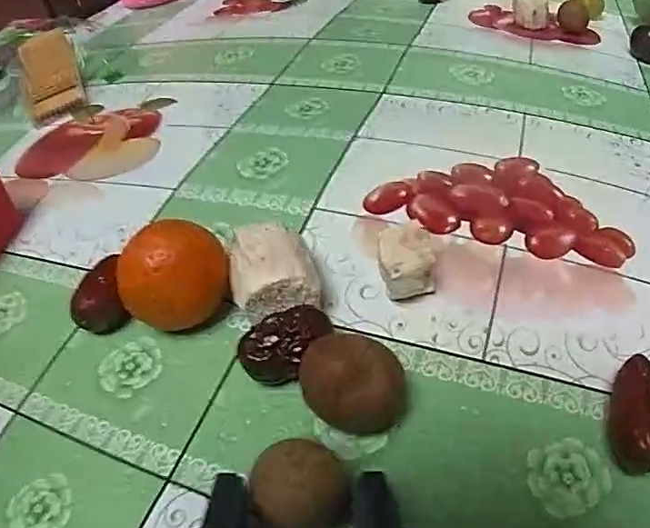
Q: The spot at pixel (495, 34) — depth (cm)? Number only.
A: 31.2
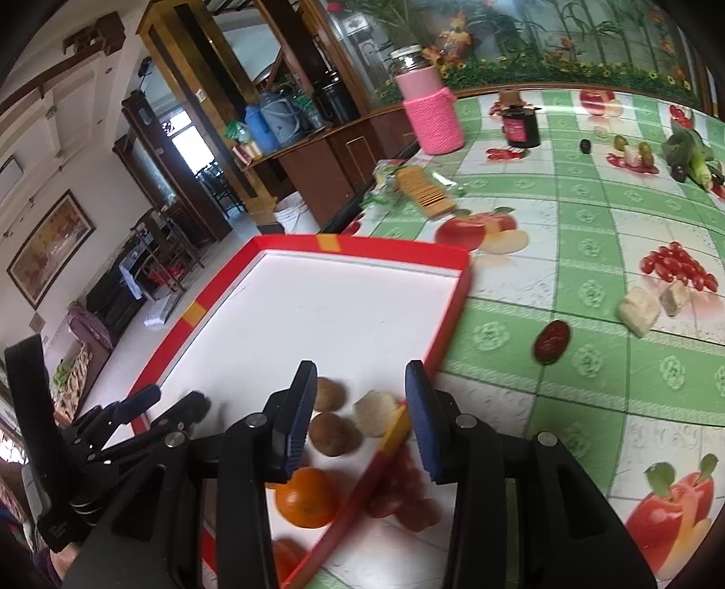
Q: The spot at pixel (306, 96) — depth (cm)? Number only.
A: 121.5
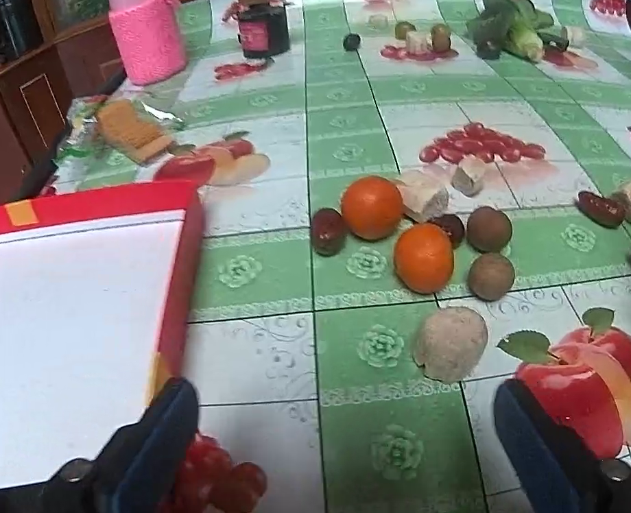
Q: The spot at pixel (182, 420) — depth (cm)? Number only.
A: 9.8
